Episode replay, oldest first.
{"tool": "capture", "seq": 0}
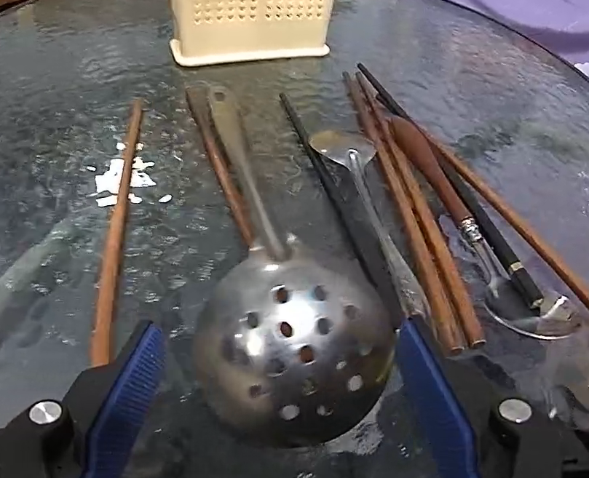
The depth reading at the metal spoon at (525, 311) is 19.0 cm.
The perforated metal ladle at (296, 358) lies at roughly 13.0 cm from the camera.
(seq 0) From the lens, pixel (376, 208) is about 22.8 cm away.
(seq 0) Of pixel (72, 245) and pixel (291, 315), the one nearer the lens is pixel (291, 315).
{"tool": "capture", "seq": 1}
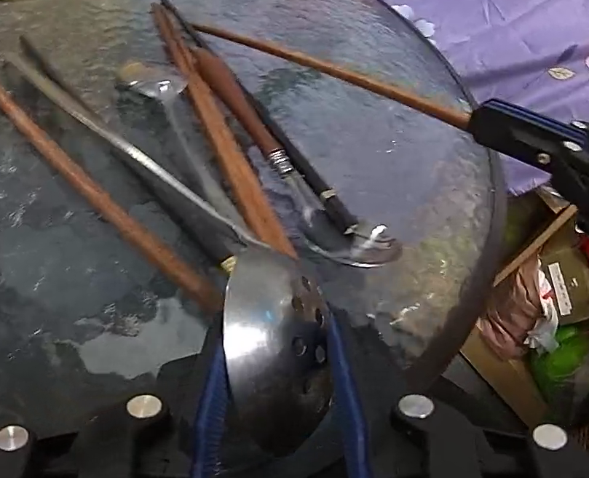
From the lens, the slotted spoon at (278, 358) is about 10.6 cm away.
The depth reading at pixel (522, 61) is 70.8 cm.
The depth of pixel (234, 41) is 30.8 cm.
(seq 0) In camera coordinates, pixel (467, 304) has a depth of 18.4 cm.
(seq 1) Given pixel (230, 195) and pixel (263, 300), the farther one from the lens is pixel (230, 195).
